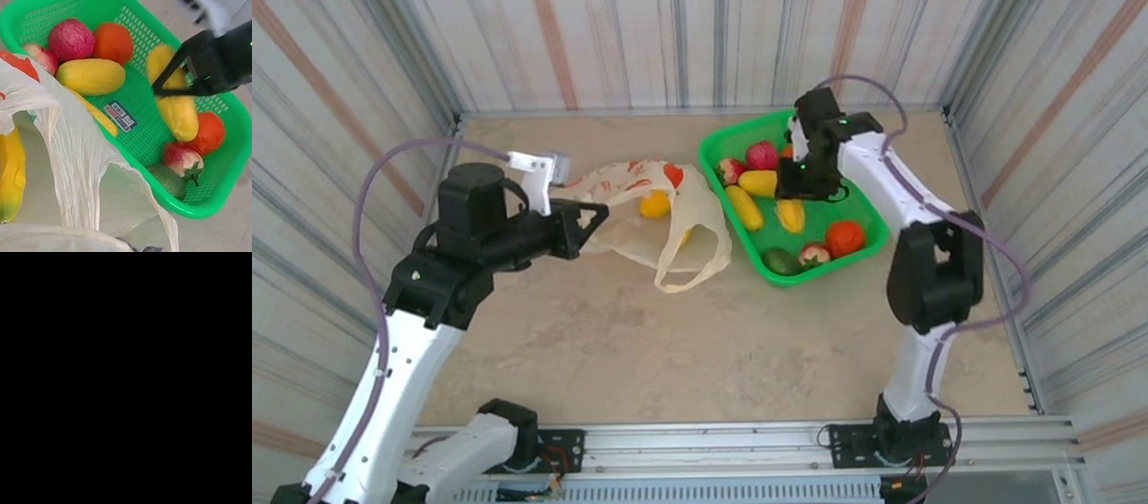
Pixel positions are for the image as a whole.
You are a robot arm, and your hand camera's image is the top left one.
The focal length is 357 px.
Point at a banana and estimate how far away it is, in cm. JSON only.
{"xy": [12, 172], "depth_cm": 40.4}
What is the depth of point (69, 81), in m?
0.498
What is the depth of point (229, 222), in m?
0.577
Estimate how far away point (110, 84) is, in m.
0.548
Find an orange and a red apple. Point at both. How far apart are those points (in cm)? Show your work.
Orange: at (113, 43), depth ≈ 56.1 cm
Red apple: at (70, 38), depth ≈ 52.2 cm
Offset across the image ≈ 6.1 cm
Depth offset = 56.1 − 52.2 = 3.9 cm
Distance = √(offset across the image² + depth offset²) = √(6.1² + 3.9²) = 7.2 cm
